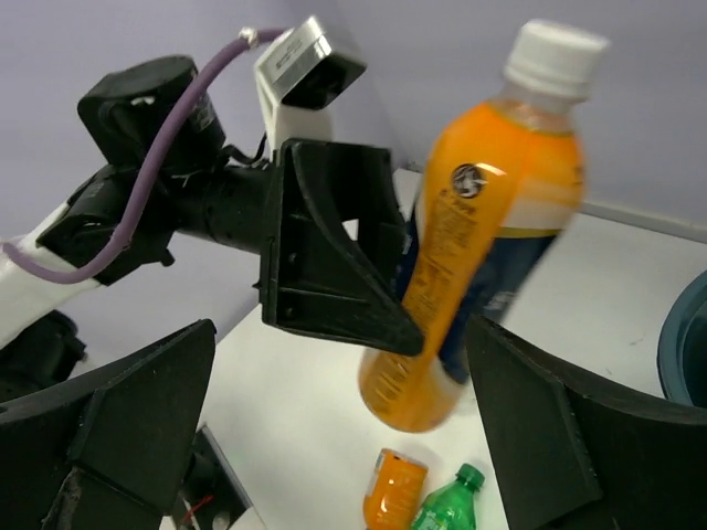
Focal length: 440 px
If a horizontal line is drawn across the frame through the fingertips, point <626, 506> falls below it.
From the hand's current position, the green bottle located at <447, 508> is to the right.
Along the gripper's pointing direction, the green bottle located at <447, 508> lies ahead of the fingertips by 23 mm.
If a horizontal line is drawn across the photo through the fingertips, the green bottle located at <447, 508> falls below it.
